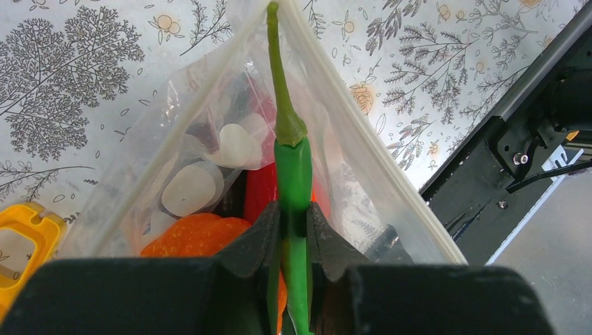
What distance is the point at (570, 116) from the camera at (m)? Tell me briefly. The estimated depth of the point at (570, 116) from the camera is 0.307 m.
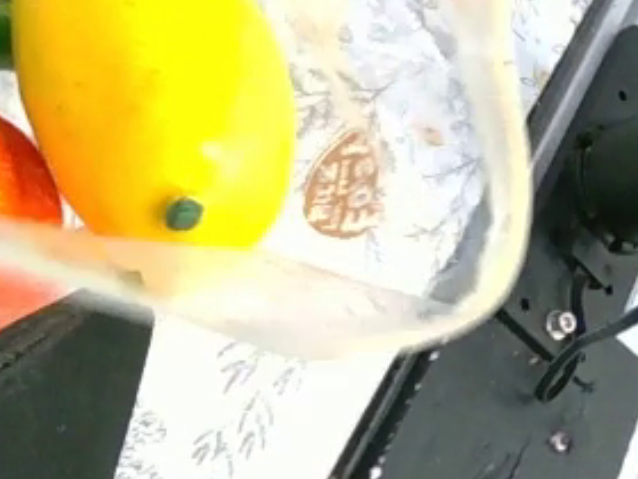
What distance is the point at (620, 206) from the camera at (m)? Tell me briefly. The estimated depth of the point at (620, 206) from the camera is 0.453 m.
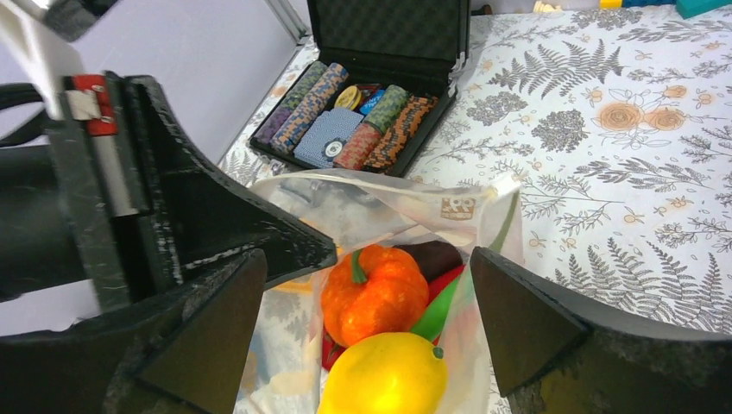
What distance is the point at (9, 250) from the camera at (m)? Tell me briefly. The estimated depth of the point at (9, 250) from the camera is 0.125 m.
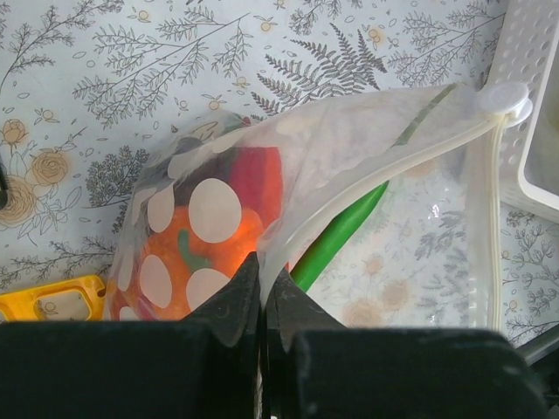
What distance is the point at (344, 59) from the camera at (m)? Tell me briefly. The estimated depth of the point at (344, 59) from the camera is 0.361 m.
